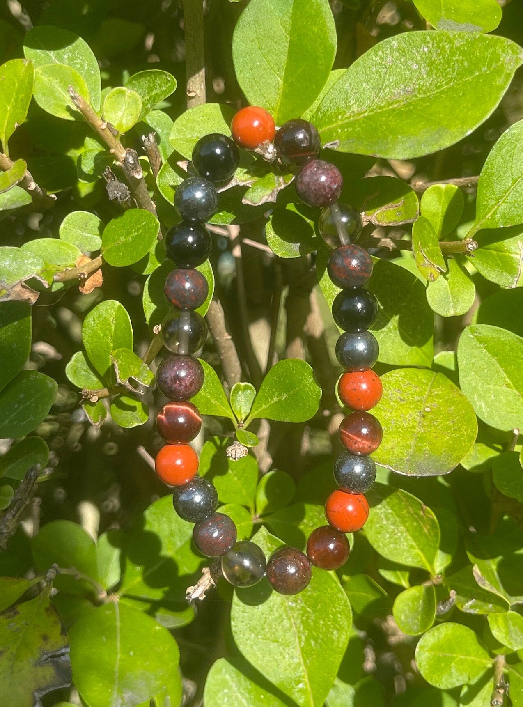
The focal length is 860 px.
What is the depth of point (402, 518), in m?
0.164
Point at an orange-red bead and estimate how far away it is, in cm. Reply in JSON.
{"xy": [252, 127], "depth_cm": 14.8}
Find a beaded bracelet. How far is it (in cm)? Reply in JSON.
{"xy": [193, 336], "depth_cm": 15.4}
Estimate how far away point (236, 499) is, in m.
0.174
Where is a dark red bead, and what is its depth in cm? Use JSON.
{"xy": [186, 288], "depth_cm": 15.1}
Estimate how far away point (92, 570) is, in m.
0.172
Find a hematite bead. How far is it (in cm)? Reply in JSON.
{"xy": [195, 500], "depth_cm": 15.9}
